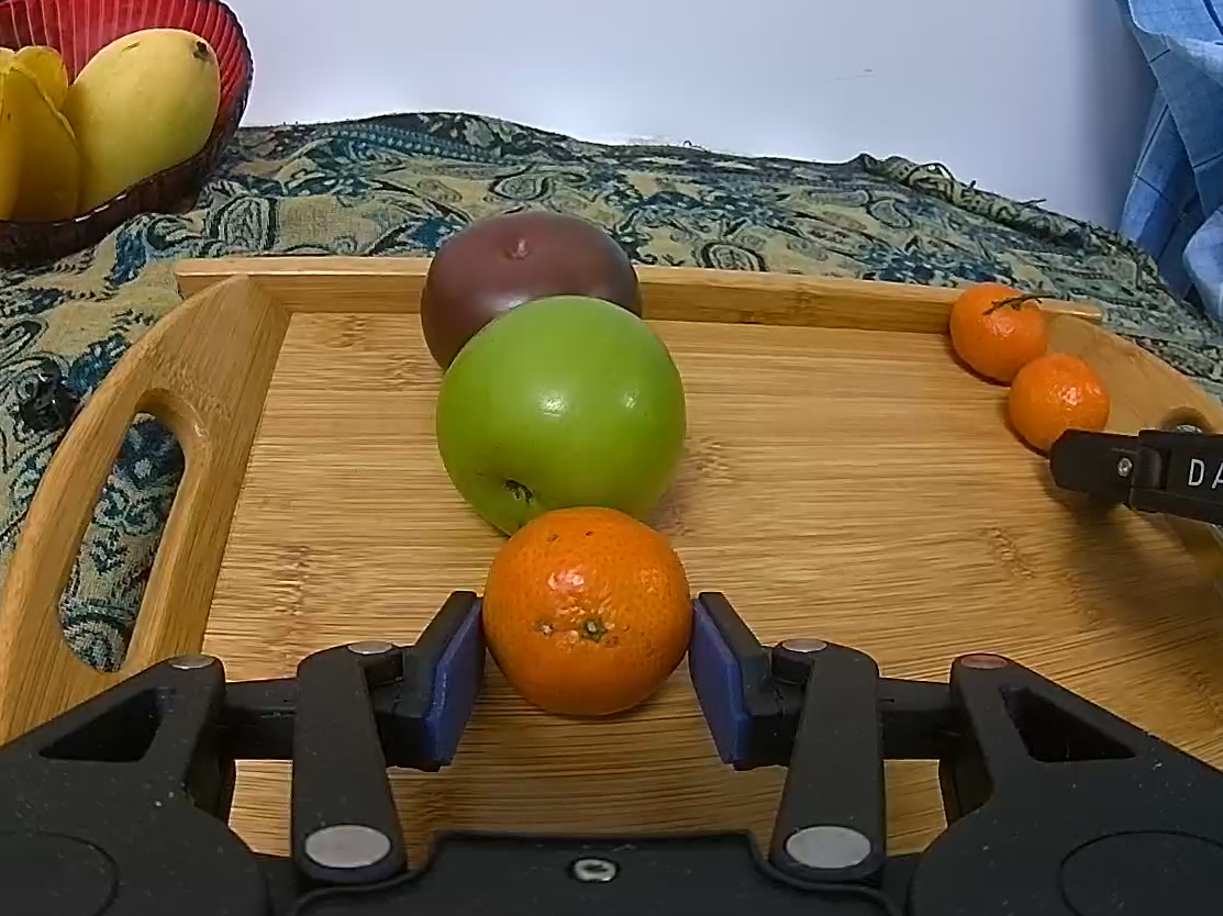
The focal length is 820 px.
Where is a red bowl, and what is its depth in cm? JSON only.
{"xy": [80, 19], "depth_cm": 39.8}
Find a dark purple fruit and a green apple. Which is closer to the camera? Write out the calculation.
Dark purple fruit: pixel (508, 261), depth ~ 22.5 cm
Green apple: pixel (563, 400), depth ~ 16.9 cm
Compare the depths: 16.9 < 22.5
Closer: green apple
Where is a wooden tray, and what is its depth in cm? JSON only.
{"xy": [856, 489], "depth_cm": 23.0}
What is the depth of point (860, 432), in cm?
25.1
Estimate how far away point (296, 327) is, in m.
0.264
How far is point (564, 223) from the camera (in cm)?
24.0
